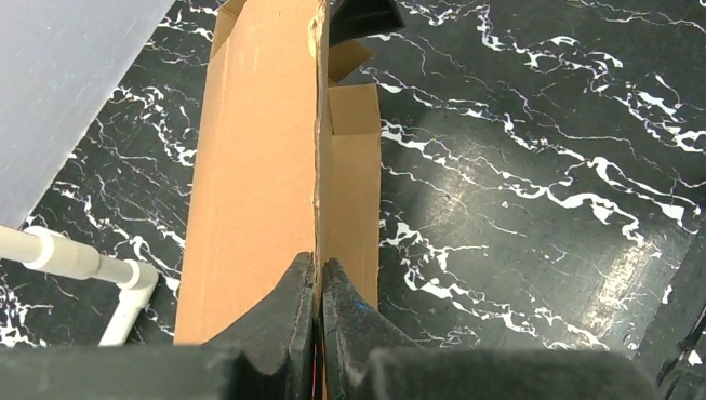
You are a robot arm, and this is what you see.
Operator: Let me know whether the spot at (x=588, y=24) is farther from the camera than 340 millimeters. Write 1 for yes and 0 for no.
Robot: 1
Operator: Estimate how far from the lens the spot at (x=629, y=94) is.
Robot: 504 millimeters.
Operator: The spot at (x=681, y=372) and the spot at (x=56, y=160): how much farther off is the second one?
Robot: 194 millimeters.
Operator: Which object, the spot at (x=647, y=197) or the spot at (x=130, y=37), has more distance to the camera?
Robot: The spot at (x=130, y=37).
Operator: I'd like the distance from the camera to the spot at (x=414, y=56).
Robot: 567 millimeters.
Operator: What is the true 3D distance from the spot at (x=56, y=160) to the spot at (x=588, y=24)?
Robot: 693 millimeters.
